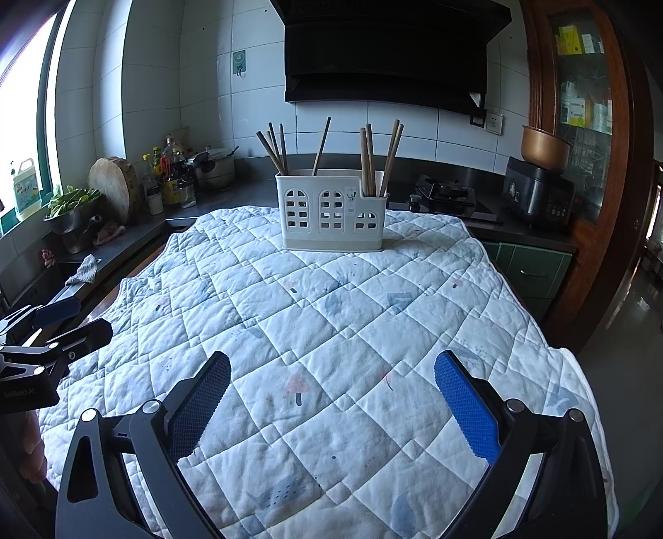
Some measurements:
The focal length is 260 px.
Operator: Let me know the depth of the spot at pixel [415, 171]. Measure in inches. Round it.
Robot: That's 42 in.
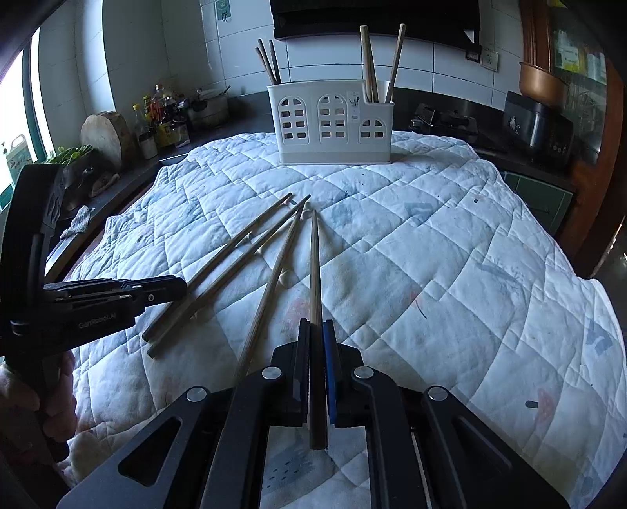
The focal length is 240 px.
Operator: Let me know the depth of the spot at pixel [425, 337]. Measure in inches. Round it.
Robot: That's 6 in.
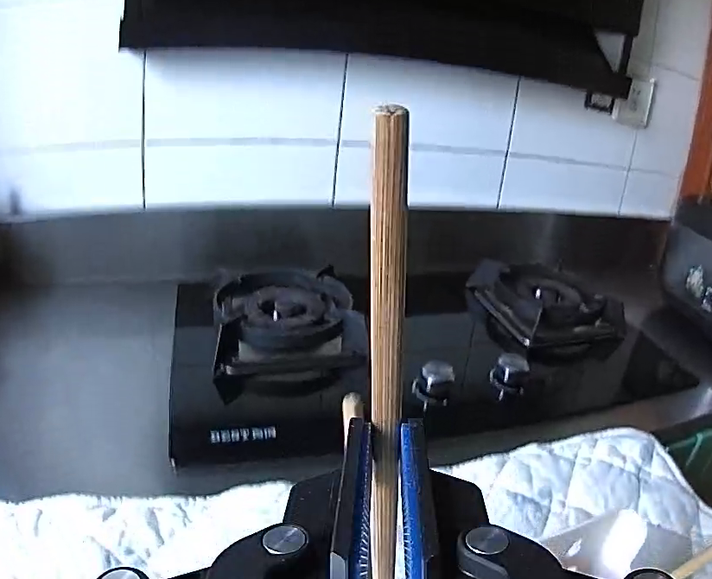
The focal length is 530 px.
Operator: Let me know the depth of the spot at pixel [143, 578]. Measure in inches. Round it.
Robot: That's 3 in.
